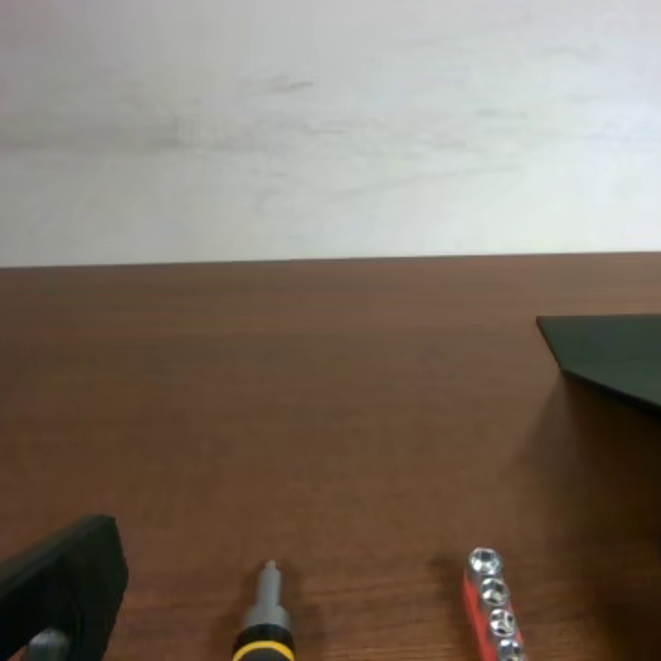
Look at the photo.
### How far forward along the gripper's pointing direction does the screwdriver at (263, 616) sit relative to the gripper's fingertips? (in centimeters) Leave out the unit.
10.0

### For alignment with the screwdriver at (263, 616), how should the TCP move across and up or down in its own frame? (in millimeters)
left: 61; down: 145

